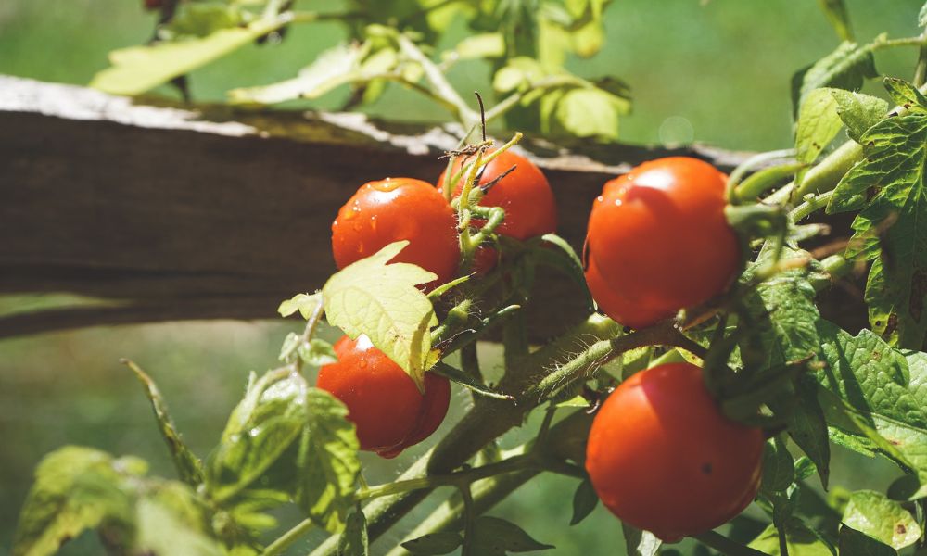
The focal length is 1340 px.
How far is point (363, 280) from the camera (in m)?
0.49
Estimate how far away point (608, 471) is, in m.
0.46
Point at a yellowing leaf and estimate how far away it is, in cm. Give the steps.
Location: (385, 308)
Opposite edges: (349, 265), (431, 365)
Size in pixels = sqrt((431 - 349)^2 + (365 - 265)^2) = 129 px
Real size: about 4.6 cm
Depth = focal length * real size / size in pixels = 1340 * 4.6 / 129 = 47.8 cm
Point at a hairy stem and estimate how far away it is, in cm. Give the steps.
Location: (609, 354)
Opposite edges: (524, 395), (679, 332)
Size in pixels = sqrt((679 - 524)^2 + (395 - 332)^2) = 167 px
Real size: about 6.3 cm
Depth = focal length * real size / size in pixels = 1340 * 6.3 / 167 = 50.6 cm
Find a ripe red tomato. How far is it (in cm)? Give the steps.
Location: (671, 454)
Opposite edges: (606, 400), (740, 511)
Size in pixels = sqrt((740 - 606)^2 + (511 - 400)^2) = 174 px
Real size: about 5.9 cm
Depth = focal length * real size / size in pixels = 1340 * 5.9 / 174 = 45.4 cm
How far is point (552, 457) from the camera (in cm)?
57.4
